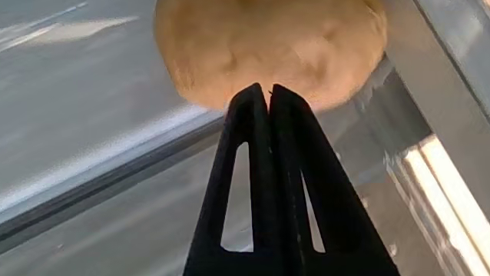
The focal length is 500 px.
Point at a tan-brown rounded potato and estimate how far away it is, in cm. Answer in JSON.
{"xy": [283, 41], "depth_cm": 16.1}
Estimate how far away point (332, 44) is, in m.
0.165
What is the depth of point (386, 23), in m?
0.186
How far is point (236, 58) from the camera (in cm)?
16.1
